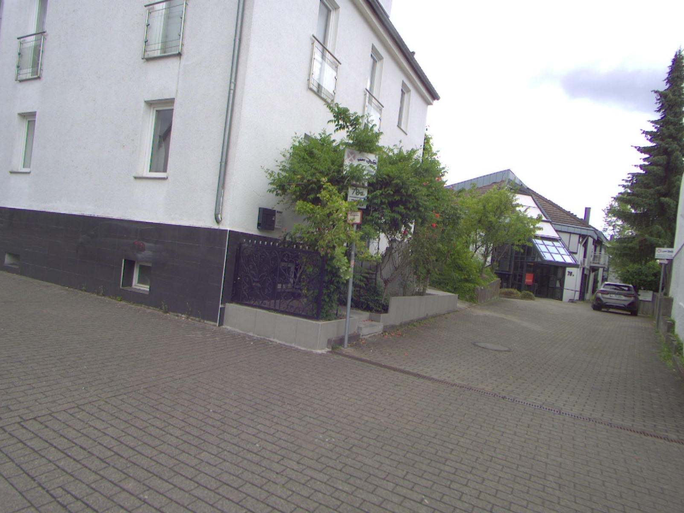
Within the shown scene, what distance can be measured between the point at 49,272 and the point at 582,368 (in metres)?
11.0

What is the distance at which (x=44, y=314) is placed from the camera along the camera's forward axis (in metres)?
6.41

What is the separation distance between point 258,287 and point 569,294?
31.5 meters

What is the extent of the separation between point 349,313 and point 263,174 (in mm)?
2915

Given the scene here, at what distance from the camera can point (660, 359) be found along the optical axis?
8976 mm

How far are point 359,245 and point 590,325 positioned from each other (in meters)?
12.1

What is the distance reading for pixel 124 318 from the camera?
682 cm

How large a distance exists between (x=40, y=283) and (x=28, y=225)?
1430 millimetres

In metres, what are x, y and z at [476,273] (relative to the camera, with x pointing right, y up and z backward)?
(5.55, -0.68, -17.34)

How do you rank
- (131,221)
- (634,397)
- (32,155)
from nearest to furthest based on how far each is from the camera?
(634,397) < (131,221) < (32,155)

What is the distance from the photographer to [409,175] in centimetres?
666

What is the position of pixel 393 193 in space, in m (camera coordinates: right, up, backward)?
(0.82, 0.97, -6.76)

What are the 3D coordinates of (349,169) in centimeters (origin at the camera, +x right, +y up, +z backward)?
(11, 126, -637)

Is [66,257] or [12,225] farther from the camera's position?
[12,225]

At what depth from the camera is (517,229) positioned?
17934mm

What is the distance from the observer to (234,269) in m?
7.12

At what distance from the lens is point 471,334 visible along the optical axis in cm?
977

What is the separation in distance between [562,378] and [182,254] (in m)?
6.54

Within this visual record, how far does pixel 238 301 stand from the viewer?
7332 millimetres

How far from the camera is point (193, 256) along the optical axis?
7333 mm

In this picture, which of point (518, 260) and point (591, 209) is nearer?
point (518, 260)

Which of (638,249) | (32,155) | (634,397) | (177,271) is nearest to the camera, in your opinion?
(634,397)

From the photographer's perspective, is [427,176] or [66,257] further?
[66,257]
